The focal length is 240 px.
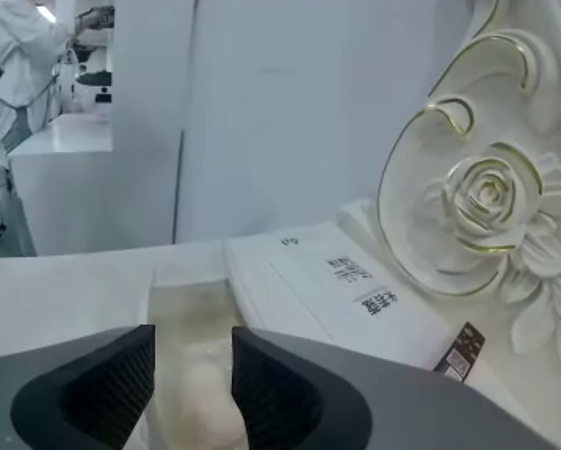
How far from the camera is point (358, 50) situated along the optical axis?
0.784ft

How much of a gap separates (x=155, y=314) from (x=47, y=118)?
56.61 inches

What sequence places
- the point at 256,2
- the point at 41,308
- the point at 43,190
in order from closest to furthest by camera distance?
1. the point at 41,308
2. the point at 256,2
3. the point at 43,190

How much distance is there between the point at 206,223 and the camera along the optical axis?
63.2 centimetres

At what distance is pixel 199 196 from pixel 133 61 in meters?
0.464

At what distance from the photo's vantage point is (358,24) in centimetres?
22.8

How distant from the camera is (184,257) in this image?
0.296 meters

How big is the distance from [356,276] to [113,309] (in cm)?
23.1

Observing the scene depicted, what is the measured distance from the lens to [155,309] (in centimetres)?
14.3

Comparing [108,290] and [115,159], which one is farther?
[115,159]

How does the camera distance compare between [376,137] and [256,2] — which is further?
[256,2]

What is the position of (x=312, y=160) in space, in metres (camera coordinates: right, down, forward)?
(0.045, -0.085, 0.323)

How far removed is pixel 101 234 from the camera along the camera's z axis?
2.331ft

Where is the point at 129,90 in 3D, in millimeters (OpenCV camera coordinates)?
(-430, -415, 544)

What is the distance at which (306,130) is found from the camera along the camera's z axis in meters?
0.323

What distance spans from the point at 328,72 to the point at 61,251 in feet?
3.324

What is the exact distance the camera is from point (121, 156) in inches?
24.66
